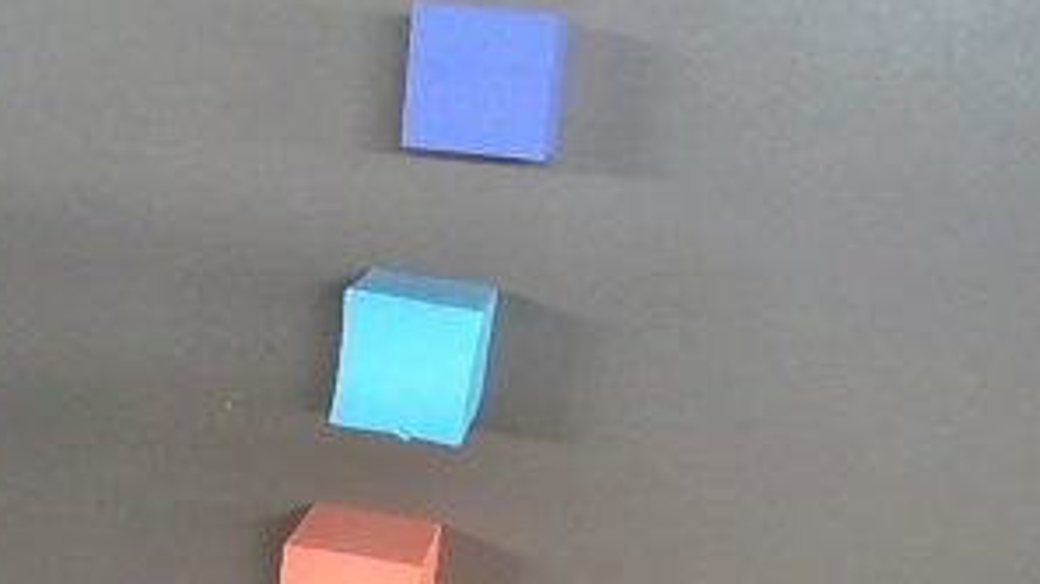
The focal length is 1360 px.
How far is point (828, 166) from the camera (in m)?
0.611
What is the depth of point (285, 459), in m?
0.652
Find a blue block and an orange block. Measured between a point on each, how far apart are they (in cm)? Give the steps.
Blue block: pixel (414, 330), depth: about 57.2 cm
Orange block: pixel (362, 564), depth: about 59.9 cm
Gap in the image plane: about 10.8 cm
Depth gap = 59.9 - 57.2 = 2.7 cm
Straight-line distance = sqrt(gap in the image plane^2 + depth gap^2) = sqrt(10.8^2 + 2.7^2) = 11.1 cm
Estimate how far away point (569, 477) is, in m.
0.644
